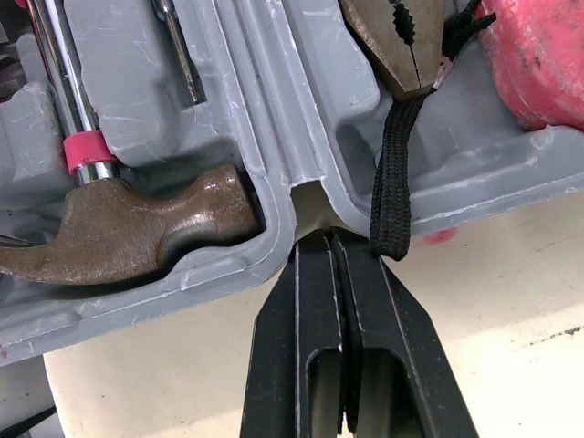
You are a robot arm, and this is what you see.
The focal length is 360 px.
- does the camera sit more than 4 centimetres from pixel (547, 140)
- Yes.
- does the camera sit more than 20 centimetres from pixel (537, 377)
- No.
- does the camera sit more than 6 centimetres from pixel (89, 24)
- Yes.
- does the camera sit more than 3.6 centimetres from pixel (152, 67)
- Yes.
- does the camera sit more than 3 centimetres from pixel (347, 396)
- Yes.
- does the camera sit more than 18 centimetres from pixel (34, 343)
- No.
